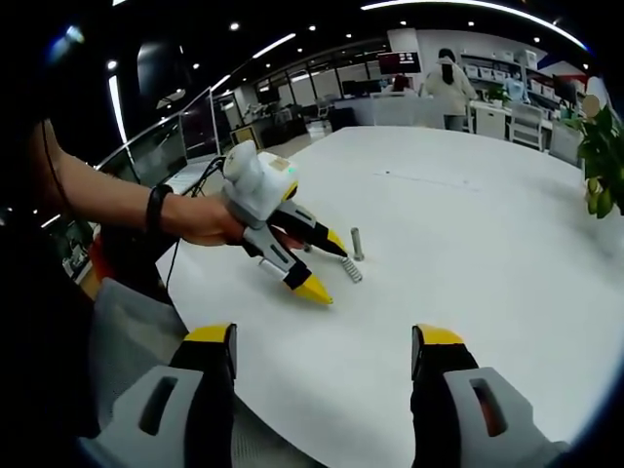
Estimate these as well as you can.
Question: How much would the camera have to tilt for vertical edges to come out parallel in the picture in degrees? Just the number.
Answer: 37

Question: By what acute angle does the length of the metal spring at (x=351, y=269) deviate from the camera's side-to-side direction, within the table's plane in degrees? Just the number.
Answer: 68

